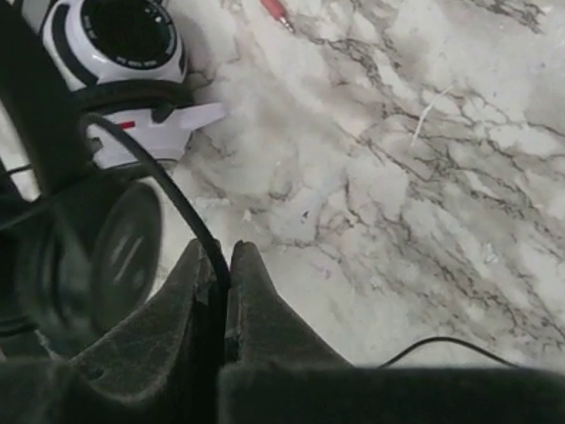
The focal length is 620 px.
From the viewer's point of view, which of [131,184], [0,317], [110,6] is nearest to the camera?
[131,184]

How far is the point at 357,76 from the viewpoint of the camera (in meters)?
0.37

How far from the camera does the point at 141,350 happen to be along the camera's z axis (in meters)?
0.08

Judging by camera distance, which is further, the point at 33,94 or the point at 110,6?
the point at 110,6

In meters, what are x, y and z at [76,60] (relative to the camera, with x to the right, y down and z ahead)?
(-0.130, -0.095, 0.379)

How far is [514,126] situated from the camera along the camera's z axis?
0.32 meters

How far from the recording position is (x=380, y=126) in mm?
366

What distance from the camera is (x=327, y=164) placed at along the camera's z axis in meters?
0.39

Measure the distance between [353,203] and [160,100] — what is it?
0.442 feet

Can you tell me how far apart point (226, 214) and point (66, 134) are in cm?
23.1

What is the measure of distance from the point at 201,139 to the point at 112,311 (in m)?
0.23

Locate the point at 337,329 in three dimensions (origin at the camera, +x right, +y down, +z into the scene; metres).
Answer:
(0.033, 0.071, 0.387)

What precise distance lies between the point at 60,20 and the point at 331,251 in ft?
0.74

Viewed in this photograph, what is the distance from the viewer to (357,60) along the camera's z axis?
0.37 meters

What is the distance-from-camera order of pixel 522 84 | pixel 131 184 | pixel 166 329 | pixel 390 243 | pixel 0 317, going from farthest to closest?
pixel 390 243
pixel 522 84
pixel 0 317
pixel 131 184
pixel 166 329

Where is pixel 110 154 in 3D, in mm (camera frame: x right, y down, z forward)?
(-107, -35, 376)

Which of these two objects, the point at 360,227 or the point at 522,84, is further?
the point at 360,227

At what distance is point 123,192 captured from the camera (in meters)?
0.23

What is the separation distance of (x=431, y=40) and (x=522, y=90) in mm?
58

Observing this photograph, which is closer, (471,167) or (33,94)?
(33,94)

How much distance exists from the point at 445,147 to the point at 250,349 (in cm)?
28.3

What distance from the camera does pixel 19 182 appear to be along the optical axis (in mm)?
573

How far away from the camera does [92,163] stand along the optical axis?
21.8 cm
